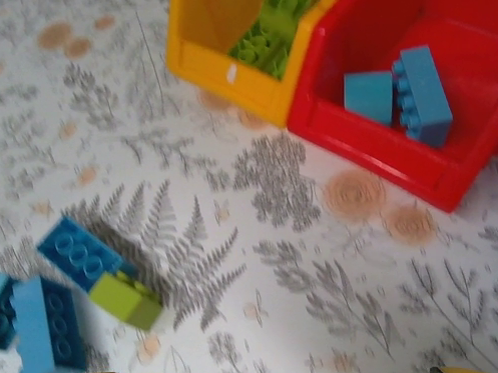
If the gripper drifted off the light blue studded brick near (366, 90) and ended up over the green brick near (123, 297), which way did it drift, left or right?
Left
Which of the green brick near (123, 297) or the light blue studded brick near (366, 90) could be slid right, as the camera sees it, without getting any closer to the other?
The light blue studded brick
